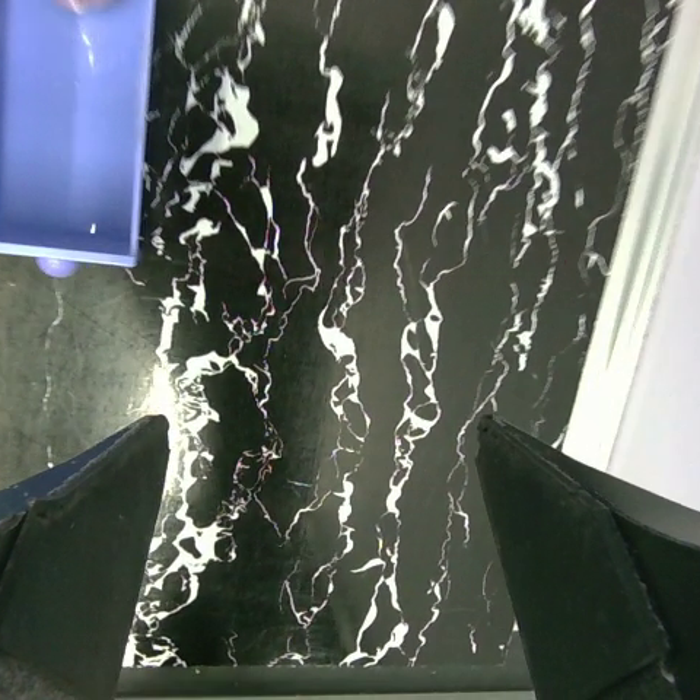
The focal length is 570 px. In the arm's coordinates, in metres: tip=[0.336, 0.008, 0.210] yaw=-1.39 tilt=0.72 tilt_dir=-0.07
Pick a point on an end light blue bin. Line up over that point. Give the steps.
End light blue bin: pixel (0, 110)
Where the gripper would land: (251, 332)
Error right in the image: about -0.121 m
Error up in the image: about 0.117 m
Image right, in the arm's axes = (cos(yaw), sin(yaw)) = (cos(-1.39), sin(-1.39)) = (0.180, -0.984)
Image up, in the arm's axes = (-sin(yaw), cos(yaw)) = (0.984, 0.180)
Move = error right * image right + error up * image up = -0.121 * (0.180, -0.984) + 0.117 * (0.984, 0.180) = (0.093, 0.140) m
Goal = tip + move = (0.336, 0.008) + (0.093, 0.140) = (0.429, 0.148) m
Length of the move = sqrt(0.093^2 + 0.140^2) = 0.168 m
Already lined up (within 0.02 m)? 0.168 >= 0.02, so no
